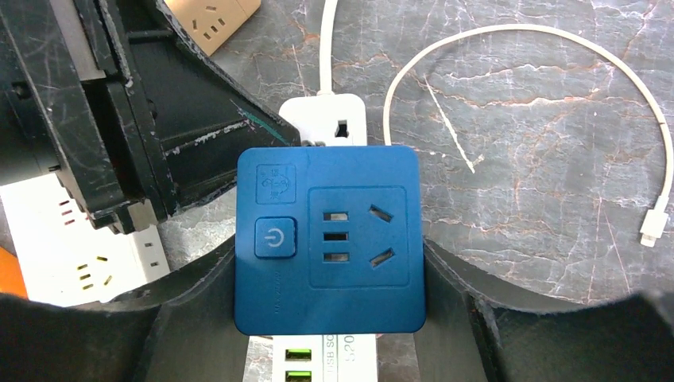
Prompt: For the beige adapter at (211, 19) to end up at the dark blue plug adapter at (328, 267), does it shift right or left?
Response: Right

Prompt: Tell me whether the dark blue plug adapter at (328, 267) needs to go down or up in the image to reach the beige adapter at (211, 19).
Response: Up

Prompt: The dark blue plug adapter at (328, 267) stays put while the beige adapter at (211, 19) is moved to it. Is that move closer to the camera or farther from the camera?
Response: Closer

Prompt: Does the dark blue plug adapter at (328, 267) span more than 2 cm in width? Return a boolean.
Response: True

